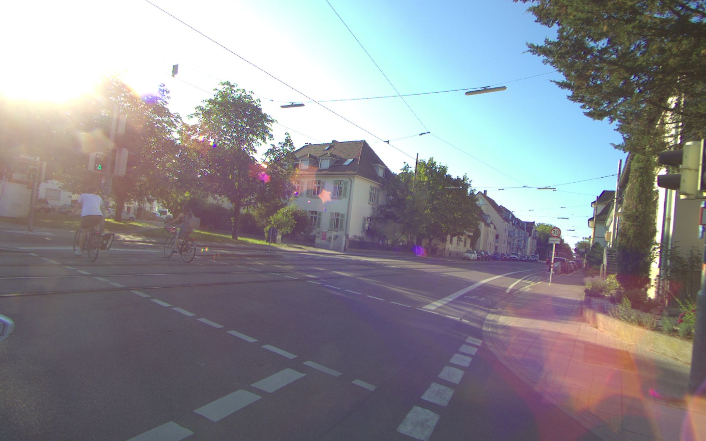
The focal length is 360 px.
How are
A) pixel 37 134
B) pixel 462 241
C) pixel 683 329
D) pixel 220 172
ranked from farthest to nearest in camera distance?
pixel 462 241
pixel 220 172
pixel 37 134
pixel 683 329

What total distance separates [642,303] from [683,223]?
2487 millimetres

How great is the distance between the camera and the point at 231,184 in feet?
99.1

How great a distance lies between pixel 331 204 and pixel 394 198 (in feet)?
30.3

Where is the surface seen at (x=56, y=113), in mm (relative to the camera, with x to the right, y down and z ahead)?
(-16522, -6246, 20081)

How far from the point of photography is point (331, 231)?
38881 mm

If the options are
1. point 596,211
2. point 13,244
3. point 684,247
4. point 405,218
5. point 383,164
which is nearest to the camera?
point 684,247

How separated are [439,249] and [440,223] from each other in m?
11.7

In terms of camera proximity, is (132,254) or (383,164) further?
(383,164)

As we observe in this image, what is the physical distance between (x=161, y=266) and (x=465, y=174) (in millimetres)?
44572

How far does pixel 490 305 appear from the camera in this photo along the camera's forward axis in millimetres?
10713

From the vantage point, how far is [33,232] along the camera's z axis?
55.6 ft

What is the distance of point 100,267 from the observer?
28.2ft

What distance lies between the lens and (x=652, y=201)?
38.0 ft

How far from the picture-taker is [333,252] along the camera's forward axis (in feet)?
101

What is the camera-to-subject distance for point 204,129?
85.7ft

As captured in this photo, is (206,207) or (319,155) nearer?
(319,155)

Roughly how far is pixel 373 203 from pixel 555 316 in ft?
107

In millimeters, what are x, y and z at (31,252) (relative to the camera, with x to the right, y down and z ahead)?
(-8726, 572, 9799)

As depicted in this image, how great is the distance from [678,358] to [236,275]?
9.39 m

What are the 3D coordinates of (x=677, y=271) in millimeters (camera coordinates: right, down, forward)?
(8491, 1027, 9547)

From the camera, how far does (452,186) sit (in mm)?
47461

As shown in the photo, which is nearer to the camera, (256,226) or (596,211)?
(256,226)
